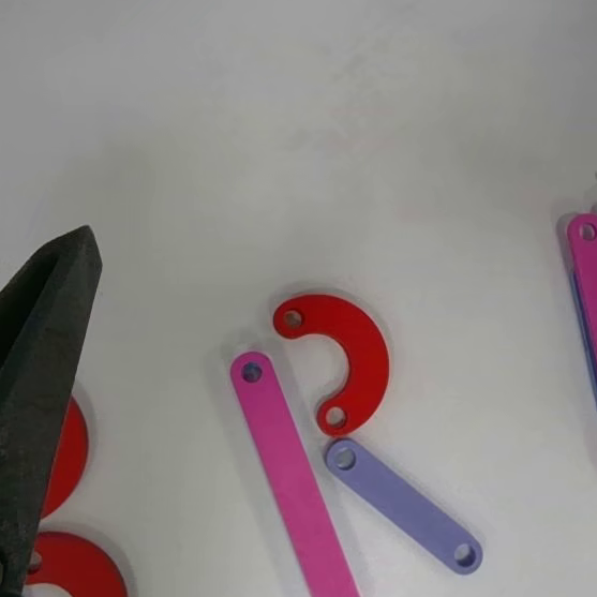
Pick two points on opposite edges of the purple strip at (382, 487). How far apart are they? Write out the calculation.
True size ≈ 9.0 cm
Edge pixels: (329, 444), (478, 565)
Size in the image = √((478 − 329)² + (565 − 444)²) = 192 px
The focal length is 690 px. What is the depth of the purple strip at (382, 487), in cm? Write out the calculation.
Distance from the camera = focal length × true size / size in the image = 690 × 9.0 / 192 = 32.3 cm
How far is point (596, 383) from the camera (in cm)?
34.2
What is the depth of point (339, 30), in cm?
36.0
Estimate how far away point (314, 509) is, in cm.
31.0
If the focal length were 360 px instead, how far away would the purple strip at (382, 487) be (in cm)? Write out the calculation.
Distance from the camera = focal length × true size / size in the image = 360 × 9.0 / 192 = 16.9 cm
